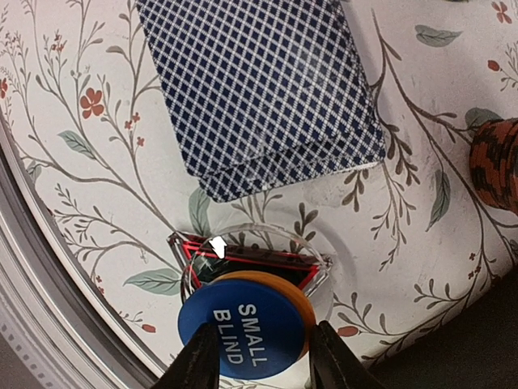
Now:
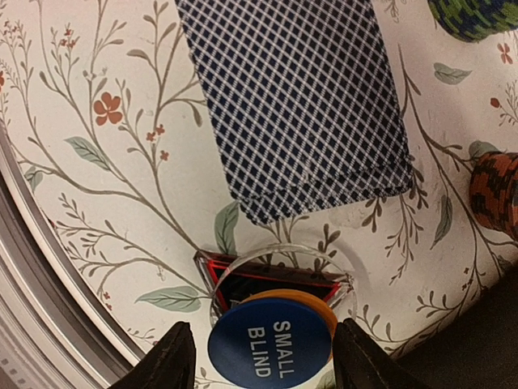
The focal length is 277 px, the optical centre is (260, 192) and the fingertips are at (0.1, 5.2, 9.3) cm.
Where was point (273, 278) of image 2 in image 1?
[247, 260]
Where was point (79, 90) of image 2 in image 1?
[68, 88]
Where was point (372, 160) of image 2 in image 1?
[333, 127]
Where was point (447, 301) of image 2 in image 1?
[451, 291]
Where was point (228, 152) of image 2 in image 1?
[183, 130]
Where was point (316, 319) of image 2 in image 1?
[285, 305]
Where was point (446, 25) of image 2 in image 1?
out of view
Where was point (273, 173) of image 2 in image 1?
[228, 148]
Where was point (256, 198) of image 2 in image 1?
[214, 175]
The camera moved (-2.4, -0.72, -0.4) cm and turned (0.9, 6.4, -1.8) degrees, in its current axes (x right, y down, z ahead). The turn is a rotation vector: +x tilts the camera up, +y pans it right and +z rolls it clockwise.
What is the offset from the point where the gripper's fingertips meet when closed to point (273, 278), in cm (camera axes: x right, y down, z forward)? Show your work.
Same point in image 1: (247, 260)
Lens distortion: small
Without the rotation = (247, 260) rotated by (-0.9, -6.4, 1.8) degrees = (213, 265)
Disparity in x = 213 − 273 = -60 px
Pixels from centre = 213 − 260 = -47 px
Depth = (focal length × move right − pixels from centre × move ahead) ÷ disparity = (277 × (-2.4) − (-47) × (-0.4)) ÷ (-60) = (-664.8 − 18.8) ÷ (-60) = -683.6 ÷ (-60) = 11.4 cm
Right of the camera = (x − centre x) × depth ÷ focal length = (273 − 260) × 11.4 ÷ 277 = 0.5 cm
Down from the camera = (y − centre y) × depth ÷ focal length = (278 − 192) × 11.4 ÷ 277 = 3.5 cm
From the fingertips = (right, down, depth) − fingertips = (0.5, 3.5, 11.4) − (0.1, 5.2, 9.3) = (0.4, -1.7, 2.1) cm
Between the fingers? no
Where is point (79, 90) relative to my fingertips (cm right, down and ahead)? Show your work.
Same point in image 1: (68, 88)
Lens distortion: too large to triangulate
Depth by eye ≈ 10.6 cm
Right of the camera ≈ -8.6 cm
Down from the camera ≈ -4.9 cm
From the fingertips = (right, down, depth) − fingertips = (-8.6, -4.9, 10.6) − (0.1, 5.2, 9.3) = (-8.7, -10.1, 1.3) cm
Between the fingers? no
